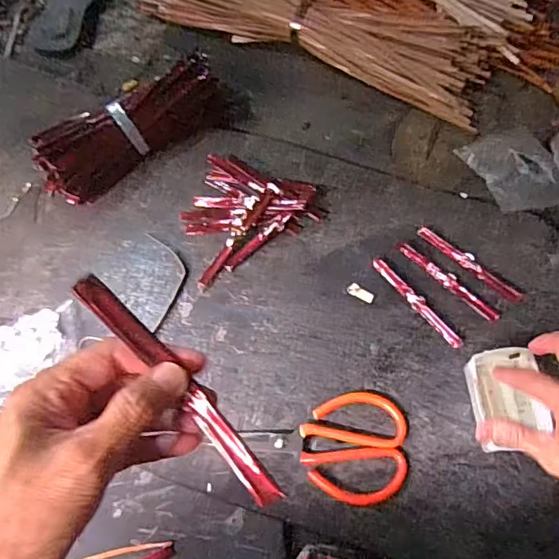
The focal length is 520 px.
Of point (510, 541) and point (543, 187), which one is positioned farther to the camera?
point (543, 187)

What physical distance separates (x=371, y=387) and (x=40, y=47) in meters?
0.702

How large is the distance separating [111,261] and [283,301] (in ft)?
0.738

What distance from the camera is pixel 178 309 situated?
632 millimetres

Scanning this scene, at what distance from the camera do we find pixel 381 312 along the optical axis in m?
0.602

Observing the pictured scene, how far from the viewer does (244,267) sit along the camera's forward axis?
64.1cm

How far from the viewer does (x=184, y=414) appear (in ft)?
0.938

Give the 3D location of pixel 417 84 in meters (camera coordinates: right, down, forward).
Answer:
(0.193, -0.269, 0.728)

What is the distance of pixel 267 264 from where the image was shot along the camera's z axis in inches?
25.13

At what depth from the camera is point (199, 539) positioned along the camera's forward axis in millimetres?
555

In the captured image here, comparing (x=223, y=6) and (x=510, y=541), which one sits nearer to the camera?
(x=510, y=541)

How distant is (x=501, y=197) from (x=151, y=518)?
0.550 metres

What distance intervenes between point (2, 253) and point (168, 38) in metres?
0.399

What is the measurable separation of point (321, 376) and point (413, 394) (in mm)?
105

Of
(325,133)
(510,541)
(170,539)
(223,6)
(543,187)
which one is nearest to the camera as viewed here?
(510,541)

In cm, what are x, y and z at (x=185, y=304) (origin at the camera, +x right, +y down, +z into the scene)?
(-10.9, 3.1, 63.3)

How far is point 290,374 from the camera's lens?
59.4 centimetres

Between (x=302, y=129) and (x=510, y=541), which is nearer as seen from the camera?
(x=510, y=541)

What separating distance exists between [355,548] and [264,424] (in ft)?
0.531

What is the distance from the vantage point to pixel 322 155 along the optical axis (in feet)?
2.243

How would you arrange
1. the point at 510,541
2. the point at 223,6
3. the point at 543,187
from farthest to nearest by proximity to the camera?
the point at 223,6
the point at 543,187
the point at 510,541

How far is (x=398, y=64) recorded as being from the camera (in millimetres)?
732

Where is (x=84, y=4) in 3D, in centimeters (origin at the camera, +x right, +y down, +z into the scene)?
(-29.6, -42.0, 86.6)
